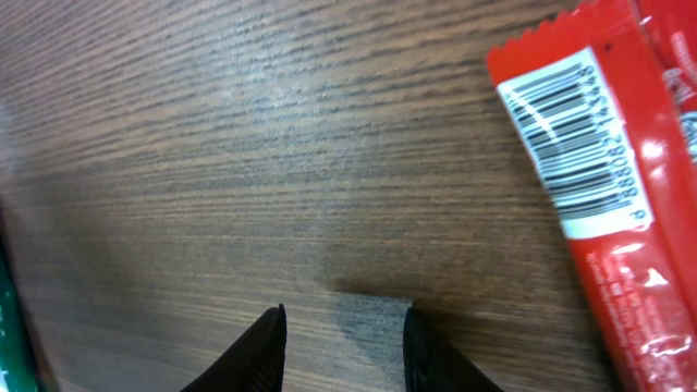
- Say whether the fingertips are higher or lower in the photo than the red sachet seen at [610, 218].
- lower
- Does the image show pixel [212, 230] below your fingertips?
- no
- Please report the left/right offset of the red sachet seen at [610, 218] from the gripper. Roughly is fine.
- 2 inches right
